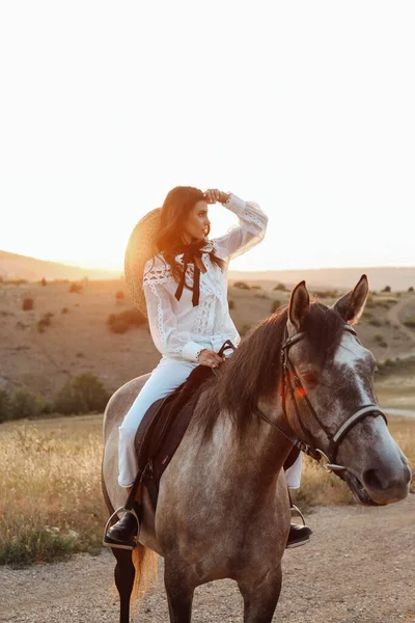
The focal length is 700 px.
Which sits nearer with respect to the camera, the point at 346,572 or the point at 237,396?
the point at 237,396

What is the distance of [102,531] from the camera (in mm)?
8211

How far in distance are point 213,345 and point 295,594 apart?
326cm

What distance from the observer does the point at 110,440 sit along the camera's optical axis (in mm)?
5586

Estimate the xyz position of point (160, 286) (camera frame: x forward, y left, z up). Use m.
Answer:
(4.50, 0.30, 0.16)

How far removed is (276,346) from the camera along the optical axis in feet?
10.9

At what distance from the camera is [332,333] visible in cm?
302

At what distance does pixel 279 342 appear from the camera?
3311mm

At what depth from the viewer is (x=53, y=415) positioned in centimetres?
3197

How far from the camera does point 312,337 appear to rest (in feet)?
10.0

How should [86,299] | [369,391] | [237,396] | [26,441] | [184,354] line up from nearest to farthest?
1. [369,391]
2. [237,396]
3. [184,354]
4. [26,441]
5. [86,299]

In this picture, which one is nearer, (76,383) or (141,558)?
(141,558)

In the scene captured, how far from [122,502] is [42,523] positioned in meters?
3.27

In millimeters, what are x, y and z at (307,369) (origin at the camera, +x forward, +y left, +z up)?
(3033, -432, -248)

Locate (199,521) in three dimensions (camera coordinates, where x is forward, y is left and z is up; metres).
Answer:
(3.74, 0.04, -1.12)

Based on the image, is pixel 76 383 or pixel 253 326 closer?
pixel 253 326

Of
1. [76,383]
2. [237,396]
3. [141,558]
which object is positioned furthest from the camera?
[76,383]

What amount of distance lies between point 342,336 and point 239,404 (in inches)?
31.3

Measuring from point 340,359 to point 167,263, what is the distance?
6.09 ft

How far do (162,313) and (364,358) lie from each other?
71.1 inches

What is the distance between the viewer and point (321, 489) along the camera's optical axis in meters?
10.8

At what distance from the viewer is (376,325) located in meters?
60.1

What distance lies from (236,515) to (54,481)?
6312 millimetres
